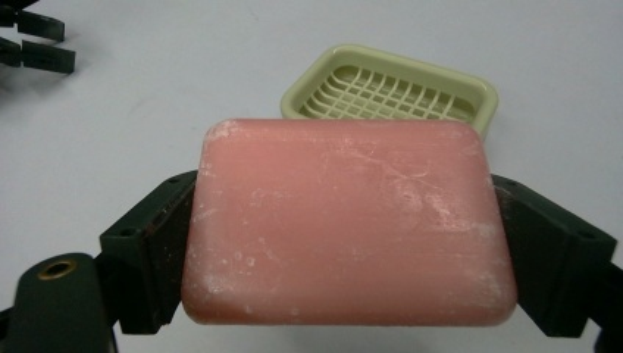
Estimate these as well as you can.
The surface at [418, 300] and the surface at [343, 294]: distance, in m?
0.016 meters
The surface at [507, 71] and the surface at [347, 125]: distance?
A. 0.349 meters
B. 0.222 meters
B
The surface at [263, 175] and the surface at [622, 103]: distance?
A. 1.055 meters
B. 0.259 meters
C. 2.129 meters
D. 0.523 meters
B
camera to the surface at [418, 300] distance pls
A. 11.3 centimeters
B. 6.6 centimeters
B
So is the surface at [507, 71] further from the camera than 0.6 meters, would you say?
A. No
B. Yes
A
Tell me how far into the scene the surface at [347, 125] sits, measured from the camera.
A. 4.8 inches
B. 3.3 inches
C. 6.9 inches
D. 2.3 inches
B
